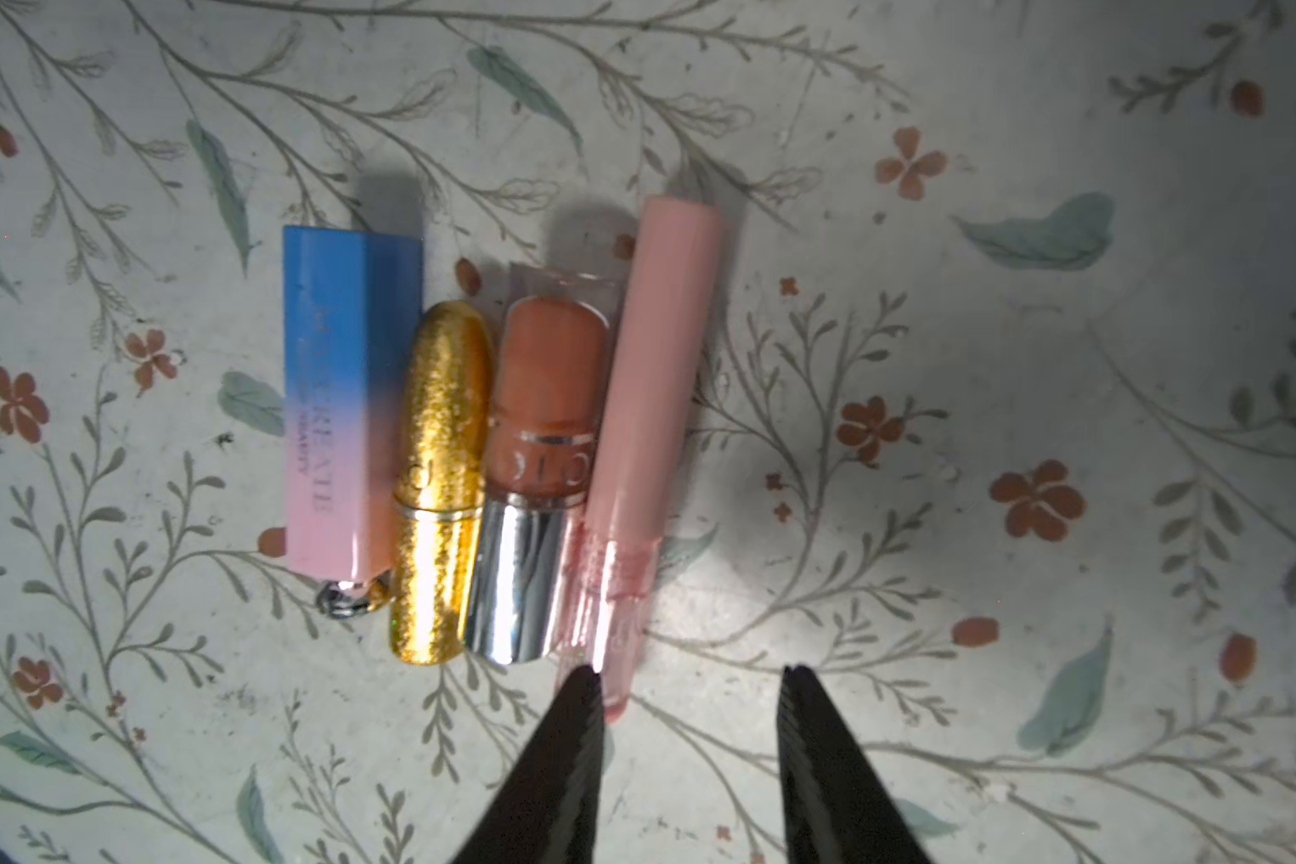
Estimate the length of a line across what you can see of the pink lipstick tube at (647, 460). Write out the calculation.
Actual span: about 1.6 cm
Endpoints: (597, 450), (675, 466)
Span in pixels = sqrt((675 - 597)^2 + (466 - 450)^2) = 80 px
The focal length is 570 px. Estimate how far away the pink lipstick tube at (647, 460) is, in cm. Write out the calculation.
Depth = focal length * actual span / span in pixels = 570 * 1.6 / 80 = 11.4 cm
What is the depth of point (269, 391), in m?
0.14
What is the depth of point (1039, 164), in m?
0.11
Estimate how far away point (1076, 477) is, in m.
0.11
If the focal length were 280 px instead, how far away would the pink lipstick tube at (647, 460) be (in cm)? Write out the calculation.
Depth = focal length * actual span / span in pixels = 280 * 1.6 / 80 = 5.6 cm
